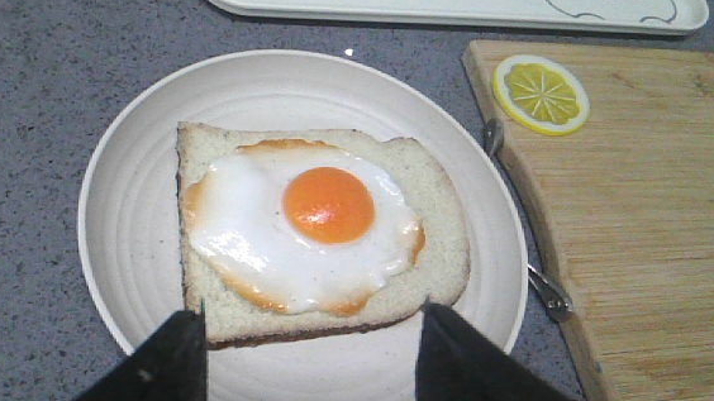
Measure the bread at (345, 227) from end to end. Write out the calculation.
True size ≈ 13.3 cm
Edge pixels: (181, 236), (463, 221)
Apparent size = √((463 − 181)² + (236 − 221)²) = 282 px
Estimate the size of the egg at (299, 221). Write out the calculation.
True size ≈ 8.9 cm
Edge pixels: (237, 150), (367, 298)
Apparent size = √((367 − 237)² + (298 − 150)²) = 197 px
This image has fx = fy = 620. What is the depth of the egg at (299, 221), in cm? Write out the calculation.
Distance = focal length × true size / apparent size = 620 × 8.9 / 197 = 28.0 cm
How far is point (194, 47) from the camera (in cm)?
34.9
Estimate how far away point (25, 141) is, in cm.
29.4
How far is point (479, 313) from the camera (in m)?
0.28
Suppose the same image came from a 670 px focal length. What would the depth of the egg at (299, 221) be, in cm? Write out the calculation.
Distance = focal length × true size / apparent size = 670 × 8.9 / 197 = 30.3 cm
